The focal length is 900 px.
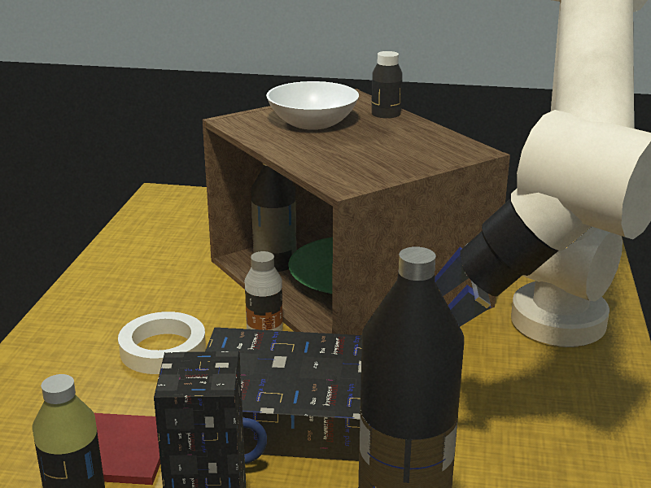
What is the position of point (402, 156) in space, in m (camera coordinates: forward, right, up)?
(1.164, 0.099, 0.113)

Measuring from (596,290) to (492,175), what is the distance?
0.654 feet

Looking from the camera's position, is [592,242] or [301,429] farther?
[592,242]

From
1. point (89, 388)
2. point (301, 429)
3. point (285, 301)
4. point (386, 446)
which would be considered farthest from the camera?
point (285, 301)

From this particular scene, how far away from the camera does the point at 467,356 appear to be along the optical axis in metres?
1.16

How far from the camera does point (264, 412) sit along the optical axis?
3.161ft

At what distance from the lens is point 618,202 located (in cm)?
78.2

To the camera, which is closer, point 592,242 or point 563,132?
point 563,132

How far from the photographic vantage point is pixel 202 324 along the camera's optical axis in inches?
46.64

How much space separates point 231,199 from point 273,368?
15.58 inches

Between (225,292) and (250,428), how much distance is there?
403mm

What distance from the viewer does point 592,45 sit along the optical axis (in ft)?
2.90

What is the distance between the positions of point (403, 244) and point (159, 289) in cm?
39.7

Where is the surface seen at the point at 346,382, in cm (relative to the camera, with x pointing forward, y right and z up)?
(101.2, 2.3, -15.6)

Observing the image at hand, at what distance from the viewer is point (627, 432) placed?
1027 mm

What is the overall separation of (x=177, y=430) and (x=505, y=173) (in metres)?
0.60

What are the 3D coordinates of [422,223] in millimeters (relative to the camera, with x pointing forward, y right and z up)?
(1128, 122, 26)

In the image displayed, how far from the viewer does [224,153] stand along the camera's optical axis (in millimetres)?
1322

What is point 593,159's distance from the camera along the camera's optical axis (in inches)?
31.35

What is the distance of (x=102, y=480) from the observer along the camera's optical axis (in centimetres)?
90.6

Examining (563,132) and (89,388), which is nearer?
(563,132)

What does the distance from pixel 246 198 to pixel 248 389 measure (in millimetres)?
442

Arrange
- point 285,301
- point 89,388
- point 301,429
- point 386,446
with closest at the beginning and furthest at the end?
point 386,446 → point 301,429 → point 89,388 → point 285,301
